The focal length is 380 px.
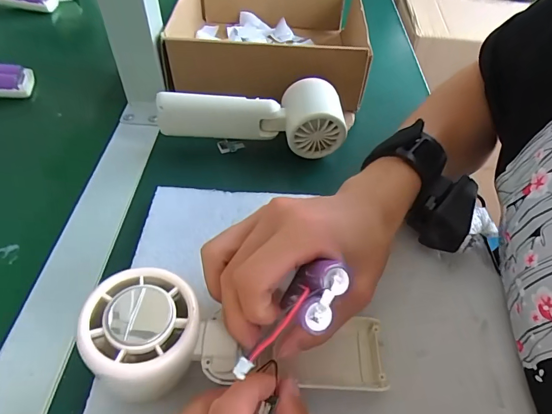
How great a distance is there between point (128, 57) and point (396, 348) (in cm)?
35.0

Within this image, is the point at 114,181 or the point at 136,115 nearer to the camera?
the point at 114,181

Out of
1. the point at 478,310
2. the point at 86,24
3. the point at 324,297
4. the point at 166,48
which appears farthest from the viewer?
the point at 86,24

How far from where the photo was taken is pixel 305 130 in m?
0.334

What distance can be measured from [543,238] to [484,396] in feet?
0.325

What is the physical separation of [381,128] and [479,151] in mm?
835

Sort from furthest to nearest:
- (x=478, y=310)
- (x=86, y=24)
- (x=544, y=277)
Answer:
(x=86, y=24) > (x=478, y=310) > (x=544, y=277)

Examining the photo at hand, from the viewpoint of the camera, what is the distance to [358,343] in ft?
0.761

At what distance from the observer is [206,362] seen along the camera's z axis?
8.09 inches

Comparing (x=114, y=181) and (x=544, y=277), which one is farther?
(x=114, y=181)

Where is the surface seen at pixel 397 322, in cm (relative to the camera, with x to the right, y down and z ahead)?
(8.2, 7.7, 24.9)

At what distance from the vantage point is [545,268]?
20.4cm

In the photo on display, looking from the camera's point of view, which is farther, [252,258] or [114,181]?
[114,181]

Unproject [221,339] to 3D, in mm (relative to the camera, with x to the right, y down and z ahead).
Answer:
(-30, 73, 210)

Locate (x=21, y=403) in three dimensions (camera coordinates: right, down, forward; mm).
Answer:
(-144, 112, 225)

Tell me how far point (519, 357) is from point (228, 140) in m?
0.282

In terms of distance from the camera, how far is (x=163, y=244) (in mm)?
284

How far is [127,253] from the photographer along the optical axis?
0.921 ft

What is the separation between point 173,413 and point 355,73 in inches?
13.23

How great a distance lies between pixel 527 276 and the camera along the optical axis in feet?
0.705

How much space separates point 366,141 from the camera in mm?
1127

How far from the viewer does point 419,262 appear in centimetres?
27.9

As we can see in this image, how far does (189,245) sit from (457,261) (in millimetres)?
203
